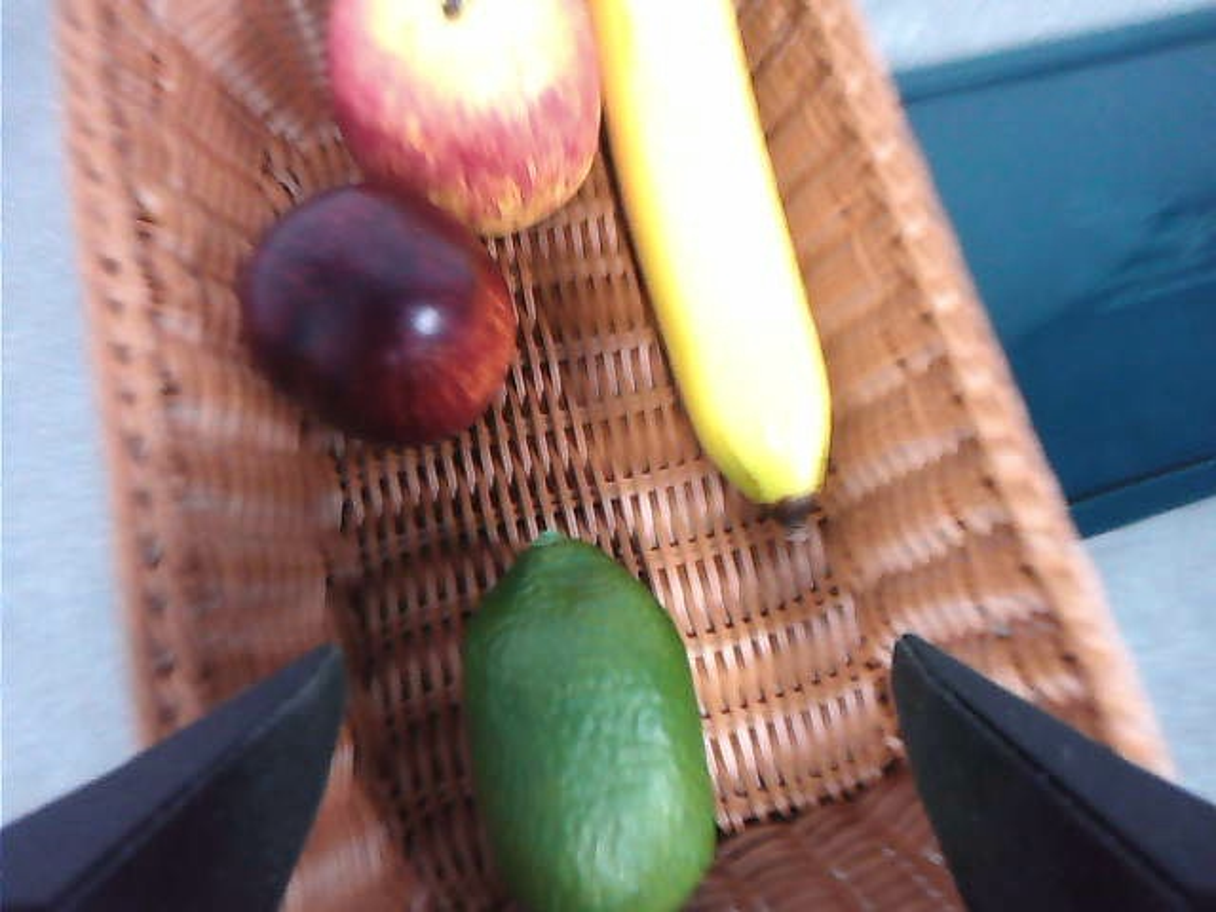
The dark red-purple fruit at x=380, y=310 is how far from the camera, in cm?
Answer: roughly 19.0 cm
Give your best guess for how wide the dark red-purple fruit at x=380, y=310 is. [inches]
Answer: roughly 2.5 in
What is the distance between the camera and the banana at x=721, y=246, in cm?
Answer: roughly 22.1 cm
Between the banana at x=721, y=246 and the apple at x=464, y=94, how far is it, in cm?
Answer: roughly 7.2 cm
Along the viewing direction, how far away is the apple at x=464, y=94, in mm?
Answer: roughly 202 mm
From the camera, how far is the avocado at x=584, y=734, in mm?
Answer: roughly 174 mm
